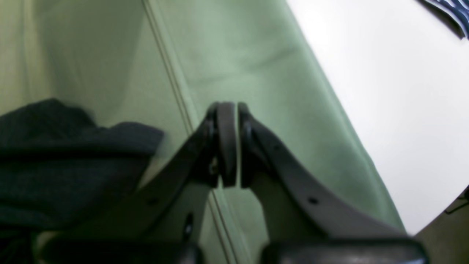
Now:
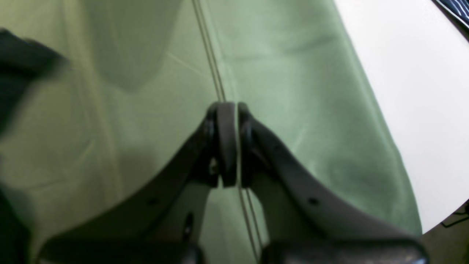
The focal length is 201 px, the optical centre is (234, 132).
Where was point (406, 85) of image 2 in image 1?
[374, 89]
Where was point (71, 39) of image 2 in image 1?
[33, 81]
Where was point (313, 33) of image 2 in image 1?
[276, 47]
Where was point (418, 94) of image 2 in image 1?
[387, 96]
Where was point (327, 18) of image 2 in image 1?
[289, 30]
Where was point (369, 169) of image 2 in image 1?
[342, 179]
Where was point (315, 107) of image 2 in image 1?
[282, 122]
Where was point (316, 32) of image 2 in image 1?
[278, 46]
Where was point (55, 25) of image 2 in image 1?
[16, 69]
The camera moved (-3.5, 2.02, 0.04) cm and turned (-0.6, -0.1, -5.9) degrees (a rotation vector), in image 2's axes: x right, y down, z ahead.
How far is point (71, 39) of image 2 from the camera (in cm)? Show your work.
In image 1: (33, 81)
Lens distortion: small
Without the rotation = (33, 81) rotated by (0.6, 0.1, 5.9) degrees = (39, 58)
Parallax in x = 39 - 71 = -32 px
Pixels from centre = 39 - 234 = -195 px
Depth = (focal length · move right - pixels from centre · move ahead) / parallax = (201 · (-3.5) - (-195) · 0.04) / (-32) = (-703.5 - (-7.8)) / (-32) = -695.7 / (-32) = 21.7 cm
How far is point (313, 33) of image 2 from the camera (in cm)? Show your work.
In image 1: (276, 47)
Lens distortion: small
Without the rotation = (276, 47) rotated by (0.6, 0.1, 5.9) degrees = (285, 49)
Parallax in x = 285 - 313 = -28 px
Pixels from centre = 285 - 234 = 51 px
Depth = (focal length · move right - pixels from centre · move ahead) / parallax = (201 · (-3.5) - 51 · 0.04) / (-28) = (-703.5 - 2.04) / (-28) = -705.54 / (-28) = 25.2 cm
